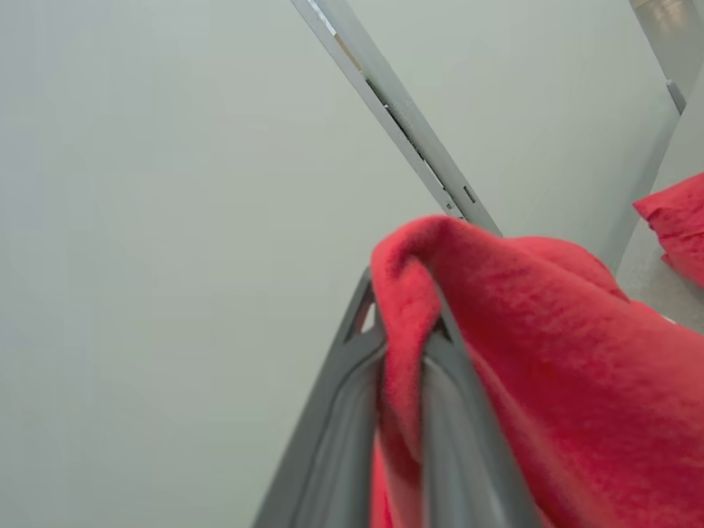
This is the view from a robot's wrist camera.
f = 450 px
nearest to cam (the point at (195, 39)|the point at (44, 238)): the point at (44, 238)
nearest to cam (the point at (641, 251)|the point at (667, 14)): the point at (641, 251)
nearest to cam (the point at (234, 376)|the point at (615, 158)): the point at (234, 376)
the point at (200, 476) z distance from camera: 0.49 m
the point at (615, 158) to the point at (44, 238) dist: 1.14 m
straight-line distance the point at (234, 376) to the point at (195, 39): 0.41 m
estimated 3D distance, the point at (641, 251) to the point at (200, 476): 0.60 m
